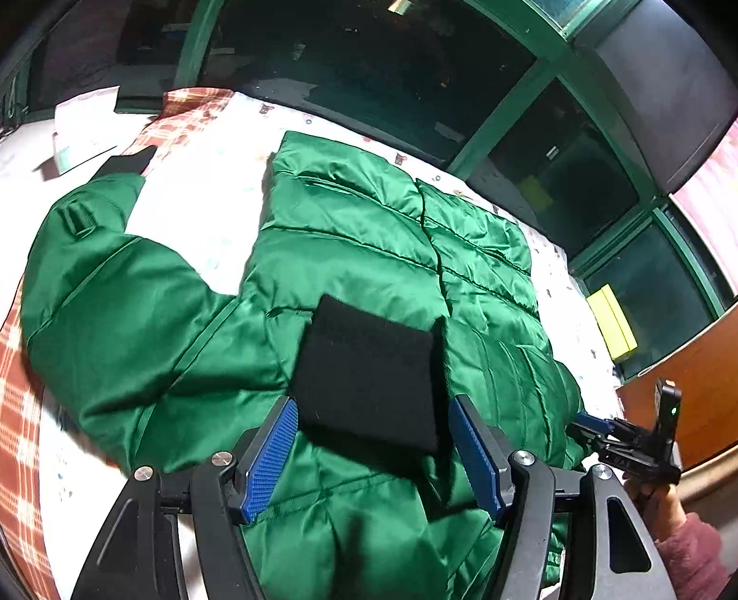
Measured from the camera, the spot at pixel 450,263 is 34.7 cm away.
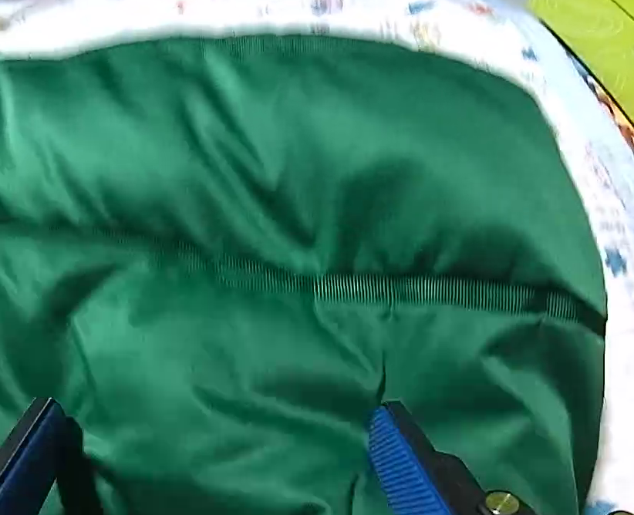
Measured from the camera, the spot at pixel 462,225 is 11.4 cm away.
